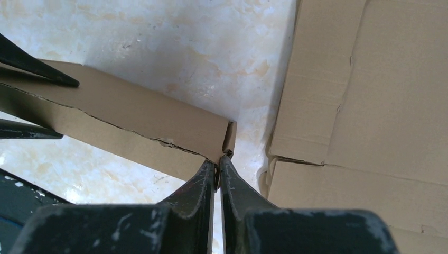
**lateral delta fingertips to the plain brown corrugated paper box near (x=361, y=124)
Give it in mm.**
In the left-right direction, the plain brown corrugated paper box near (x=361, y=124) is displaced from the claw by 156 mm right.

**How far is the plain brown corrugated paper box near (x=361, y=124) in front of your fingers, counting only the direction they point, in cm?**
To be level with the plain brown corrugated paper box near (x=361, y=124), the gripper must still advance 8.4 cm.

